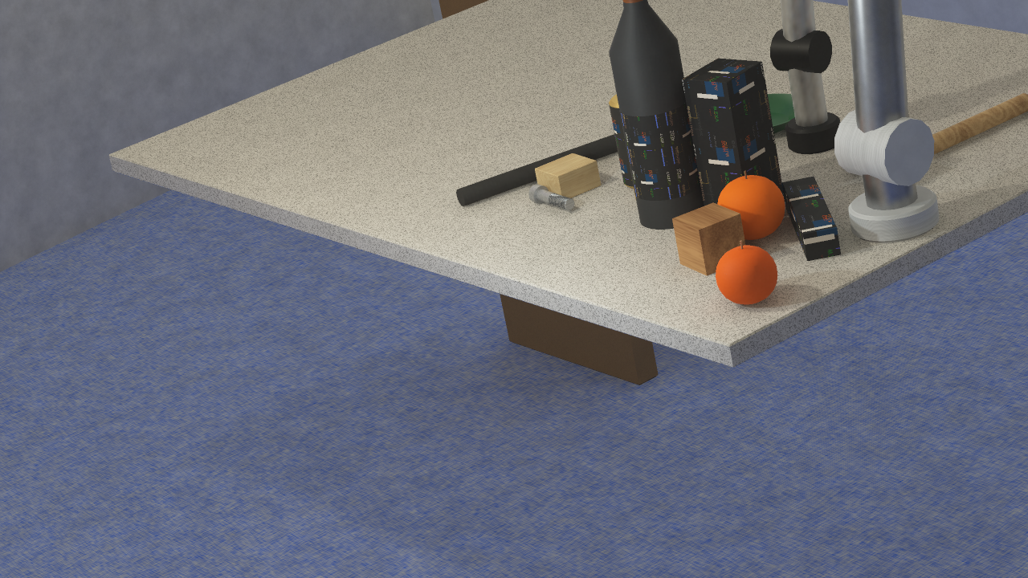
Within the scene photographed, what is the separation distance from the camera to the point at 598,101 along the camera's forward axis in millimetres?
3990

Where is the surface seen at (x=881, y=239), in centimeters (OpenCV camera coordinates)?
(44.5, -6.0, 328.6)

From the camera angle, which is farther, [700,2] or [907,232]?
[700,2]

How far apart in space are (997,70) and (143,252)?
123.24 inches

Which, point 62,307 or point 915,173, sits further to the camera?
point 62,307

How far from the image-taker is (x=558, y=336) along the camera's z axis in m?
5.412

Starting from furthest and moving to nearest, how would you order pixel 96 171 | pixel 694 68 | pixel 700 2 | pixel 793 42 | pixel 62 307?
pixel 96 171
pixel 62 307
pixel 700 2
pixel 694 68
pixel 793 42

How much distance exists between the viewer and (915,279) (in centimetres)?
547.3

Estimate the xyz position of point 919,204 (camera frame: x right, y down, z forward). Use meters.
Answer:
(0.492, -0.103, 3.289)

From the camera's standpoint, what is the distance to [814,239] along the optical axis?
3.272 metres

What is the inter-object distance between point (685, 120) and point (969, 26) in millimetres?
735

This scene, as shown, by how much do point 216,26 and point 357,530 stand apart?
2339 mm

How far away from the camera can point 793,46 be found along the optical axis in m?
3.573

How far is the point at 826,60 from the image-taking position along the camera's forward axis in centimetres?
359.1

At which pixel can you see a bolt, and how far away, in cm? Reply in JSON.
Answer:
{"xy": [549, 197], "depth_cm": 360.7}

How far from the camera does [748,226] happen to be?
334.1 cm

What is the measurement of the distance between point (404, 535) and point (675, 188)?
61.83 inches

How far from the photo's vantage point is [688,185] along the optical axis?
3452 millimetres
